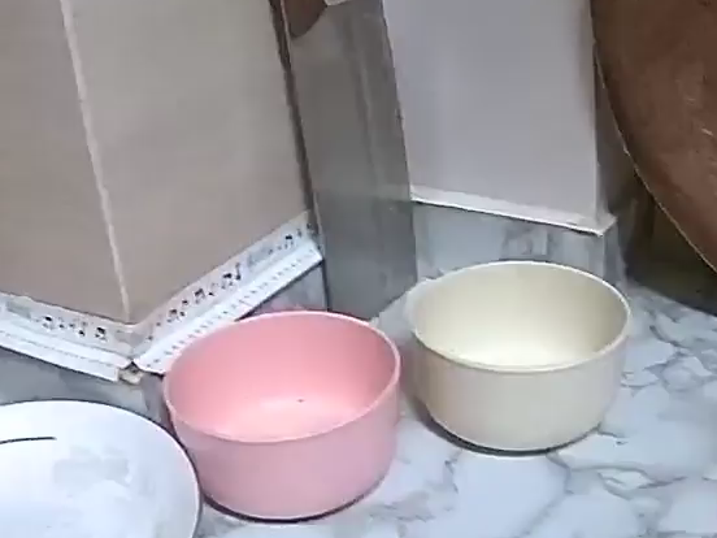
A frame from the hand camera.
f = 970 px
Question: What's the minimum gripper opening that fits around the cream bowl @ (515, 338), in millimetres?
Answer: 99

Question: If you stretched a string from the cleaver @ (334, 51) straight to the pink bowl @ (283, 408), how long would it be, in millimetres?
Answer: 201

